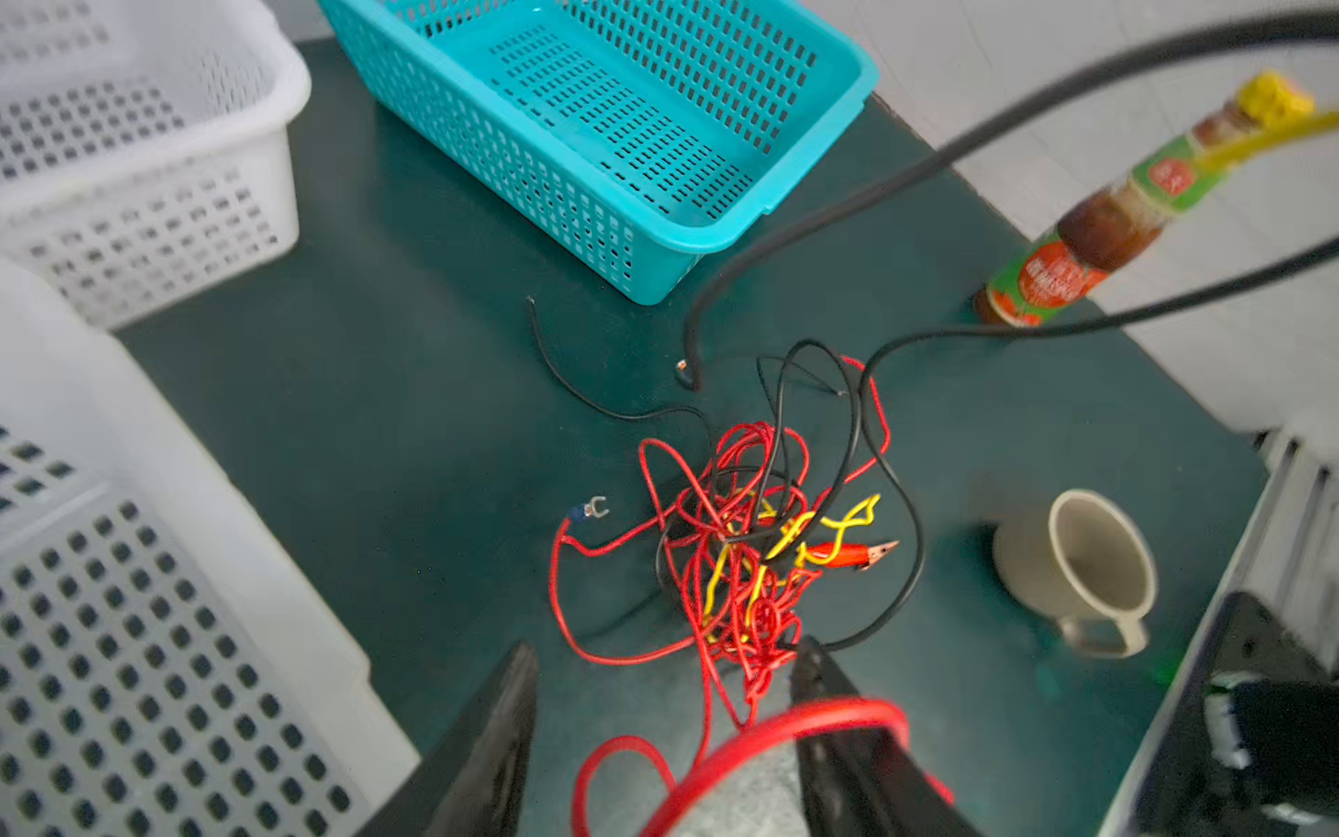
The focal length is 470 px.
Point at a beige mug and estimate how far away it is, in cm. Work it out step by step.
Position in the image: (1090, 547)
Edge pixels: (1047, 615), (1130, 520)
Size in the image = √((1130 - 1047)² + (615 - 520)²) = 126 px
Actual size ≈ 7.2 cm
Depth = focal length × actual size / size in the image = 470 × 7.2 / 126 = 26.9 cm
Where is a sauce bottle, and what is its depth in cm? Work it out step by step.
Position in the image: (1113, 224)
Edge pixels: (1124, 178), (1162, 229)
Size in the image = √((1162 - 1124)² + (229 - 178)²) = 64 px
Actual size ≈ 3.9 cm
Depth = focal length × actual size / size in the image = 470 × 3.9 / 64 = 28.6 cm
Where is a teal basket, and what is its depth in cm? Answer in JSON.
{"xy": [644, 120], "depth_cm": 41.8}
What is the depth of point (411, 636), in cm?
22.4
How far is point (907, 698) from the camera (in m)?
0.261
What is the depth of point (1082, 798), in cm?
25.9
